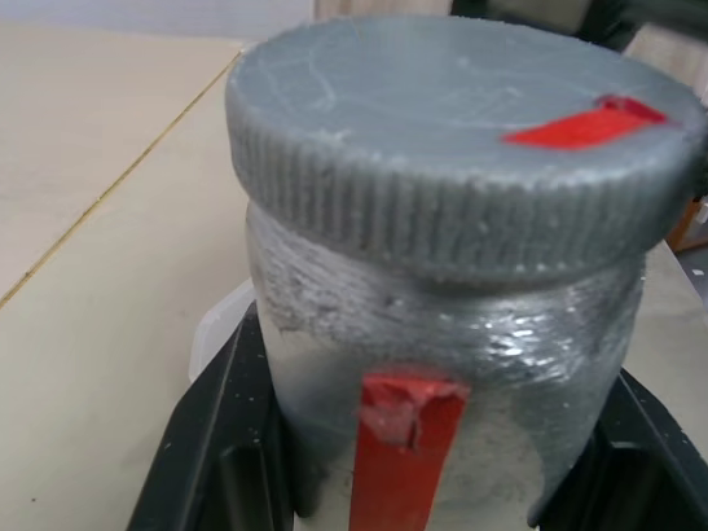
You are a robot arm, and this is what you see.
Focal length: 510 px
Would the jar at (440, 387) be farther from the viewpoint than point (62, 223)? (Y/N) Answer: N
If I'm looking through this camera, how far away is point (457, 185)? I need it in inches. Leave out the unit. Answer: 1.8
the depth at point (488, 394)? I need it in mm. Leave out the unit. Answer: 53
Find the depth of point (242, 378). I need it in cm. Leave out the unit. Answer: 6.7
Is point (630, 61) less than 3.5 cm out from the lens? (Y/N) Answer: N
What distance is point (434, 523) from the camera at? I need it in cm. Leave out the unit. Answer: 6.1
